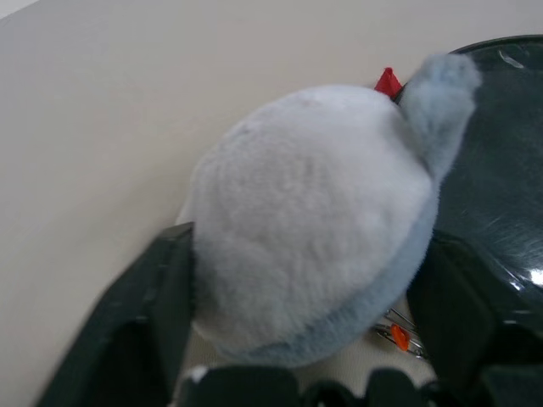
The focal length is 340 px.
Guess how far the grey-white plush toy at (305, 221) is from the lens. [cm] Tell me briefly.
Answer:
The grey-white plush toy at (305, 221) appears at a camera distance of 7.1 centimetres.
Guess how far point (370, 319) is from the lens. [cm] Tell me briefly.
Answer:
Point (370, 319) appears at a camera distance of 7.2 centimetres.
Guess how far point (349, 297) is from the lens. [cm] Tell me briefly.
Answer:
Point (349, 297) appears at a camera distance of 6.7 centimetres.
Guess how far point (345, 270) is from the lens. [cm] Tell me briefly.
Answer:
Point (345, 270) appears at a camera distance of 6.7 centimetres.
Guess how far point (369, 309) is from the lens. [cm] Tell me briefly.
Answer:
Point (369, 309) appears at a camera distance of 7.0 centimetres.
Guess how far point (255, 351) is from the lens. [cm] Tell me briefly.
Answer:
Point (255, 351) appears at a camera distance of 7.8 centimetres.
